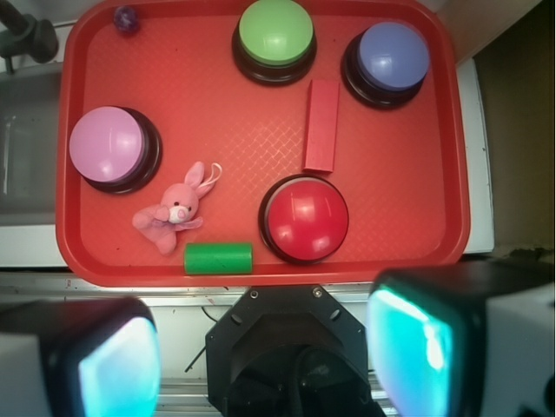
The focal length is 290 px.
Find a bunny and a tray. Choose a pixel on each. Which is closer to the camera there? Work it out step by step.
Bunny: pixel (159, 221), depth ≈ 25.1 cm
Tray: pixel (400, 175), depth ≈ 28.9 cm
Compare the depths: 25.1 < 28.9
Closer: bunny
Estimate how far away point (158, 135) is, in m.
0.279
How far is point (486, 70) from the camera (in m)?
0.289
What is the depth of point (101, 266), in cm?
27.5
